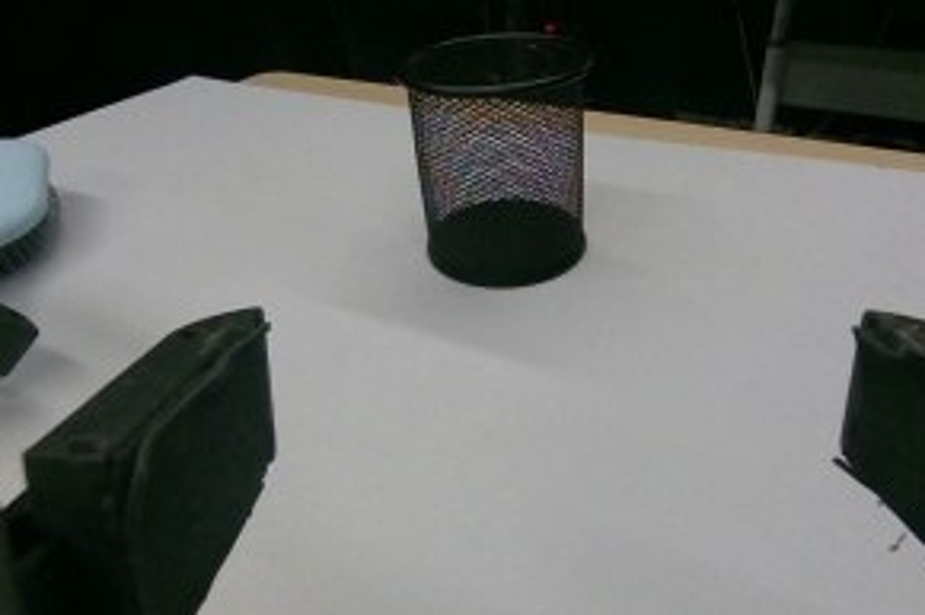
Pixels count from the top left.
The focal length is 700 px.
### Find the depth of the cup.
a) 54.5 centimeters
b) 28.4 centimeters
c) 104.8 centimeters
d) 201.3 centimeters
b

### Can I get the width of the cup?
a) 12.0 centimeters
b) 4.6 centimeters
c) 7.4 centimeters
c

### How long is the cup please?
a) 27.7 centimeters
b) 60.9 centimeters
c) 12.6 centimeters
c

